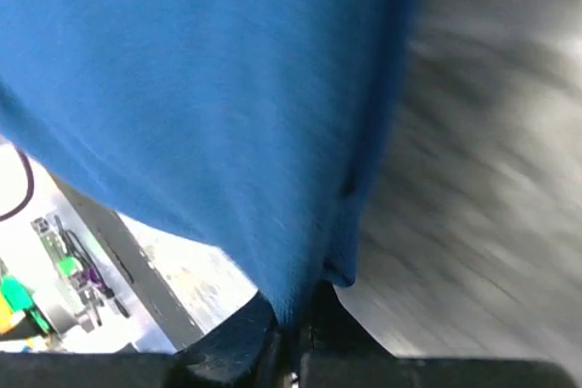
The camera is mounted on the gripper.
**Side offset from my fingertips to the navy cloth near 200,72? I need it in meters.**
0.021 m to the left, approximately.

